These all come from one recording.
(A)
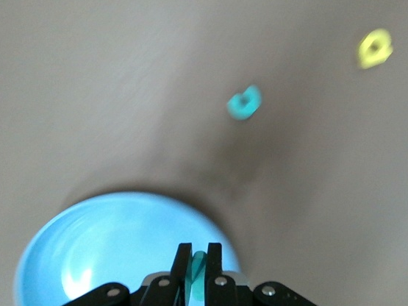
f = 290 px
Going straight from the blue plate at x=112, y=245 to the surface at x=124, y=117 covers 12 centimetres.
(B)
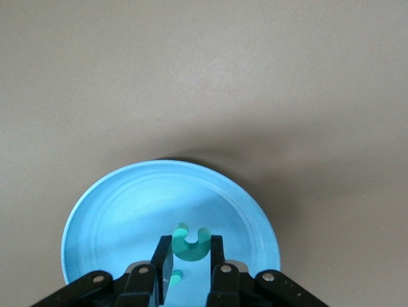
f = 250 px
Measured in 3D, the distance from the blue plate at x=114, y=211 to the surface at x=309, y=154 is 19 centimetres.
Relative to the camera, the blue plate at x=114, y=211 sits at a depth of 23 centimetres.
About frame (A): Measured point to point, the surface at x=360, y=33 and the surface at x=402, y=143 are 11 centimetres apart.
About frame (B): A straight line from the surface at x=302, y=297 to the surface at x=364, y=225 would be 18 centimetres long.
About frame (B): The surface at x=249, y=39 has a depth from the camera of 21 centimetres.
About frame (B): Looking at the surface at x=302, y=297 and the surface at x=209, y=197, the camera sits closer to the surface at x=302, y=297.
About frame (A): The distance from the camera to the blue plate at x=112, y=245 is 27 centimetres.
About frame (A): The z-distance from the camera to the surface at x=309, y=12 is 24 centimetres.
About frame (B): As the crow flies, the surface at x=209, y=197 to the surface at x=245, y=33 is 14 centimetres.
